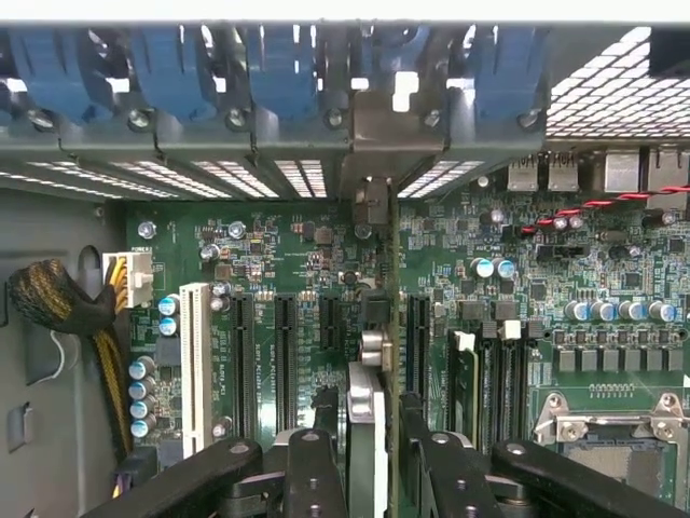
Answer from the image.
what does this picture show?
it shows the inside of a computer case with a green motherboard, and a black gripper holding a card upright over the expansion slots.
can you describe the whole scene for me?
a green motherboard full of slots, capacitors and chips sits inside a grey metal computer case, with blue plastic pieces and vented metal along the top. a black gripper reaches in from the bottom and has its fingers around a card seen edge-on near the middle. there's a bundle of yellow and black wires plugged in on the left, a red twisted wire at the upper right, and a processor socket at the lower right.
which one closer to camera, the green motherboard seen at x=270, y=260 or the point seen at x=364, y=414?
the point seen at x=364, y=414
